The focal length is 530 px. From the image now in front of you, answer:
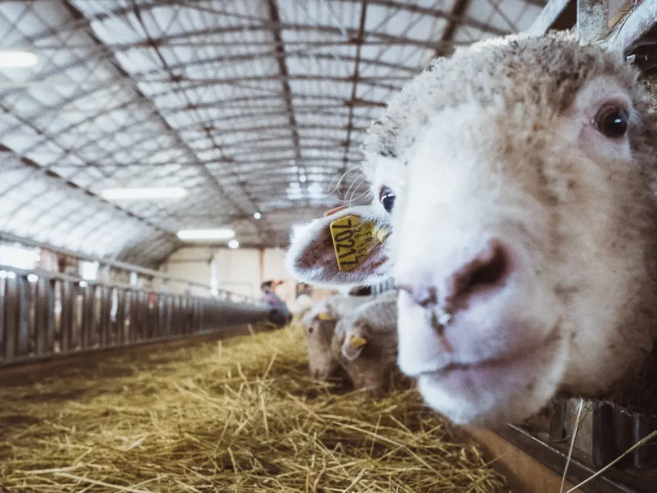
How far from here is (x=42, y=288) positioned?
5461 millimetres

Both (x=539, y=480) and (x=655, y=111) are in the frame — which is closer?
(x=655, y=111)

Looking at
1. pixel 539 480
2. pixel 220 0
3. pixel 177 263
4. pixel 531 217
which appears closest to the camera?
pixel 531 217

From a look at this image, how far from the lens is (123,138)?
1452 centimetres

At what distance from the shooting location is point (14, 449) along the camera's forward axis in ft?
7.69

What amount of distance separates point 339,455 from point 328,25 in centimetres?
948

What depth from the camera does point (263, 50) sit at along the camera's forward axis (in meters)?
11.4

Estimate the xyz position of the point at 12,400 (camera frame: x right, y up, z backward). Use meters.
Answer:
(-2.18, -1.06, -3.67)

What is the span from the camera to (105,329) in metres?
6.89

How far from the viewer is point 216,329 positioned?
12817mm

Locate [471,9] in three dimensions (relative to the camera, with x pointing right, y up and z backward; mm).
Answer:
(2343, 3895, -8775)

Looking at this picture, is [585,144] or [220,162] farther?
[220,162]

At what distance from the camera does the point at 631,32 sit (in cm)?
129

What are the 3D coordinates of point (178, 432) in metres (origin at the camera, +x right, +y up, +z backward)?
(-0.66, -0.82, -2.36)

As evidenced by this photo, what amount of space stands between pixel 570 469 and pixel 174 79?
1126 centimetres

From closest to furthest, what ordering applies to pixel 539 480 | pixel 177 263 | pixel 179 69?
pixel 539 480
pixel 179 69
pixel 177 263

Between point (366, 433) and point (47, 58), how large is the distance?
1038cm

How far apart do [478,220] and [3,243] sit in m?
15.9

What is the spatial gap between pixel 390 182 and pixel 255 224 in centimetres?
2556

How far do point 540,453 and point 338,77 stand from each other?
36.8 feet

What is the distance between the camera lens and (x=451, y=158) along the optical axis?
924 mm

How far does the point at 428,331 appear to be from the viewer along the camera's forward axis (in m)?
0.79

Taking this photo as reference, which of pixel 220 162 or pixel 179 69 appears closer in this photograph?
pixel 179 69
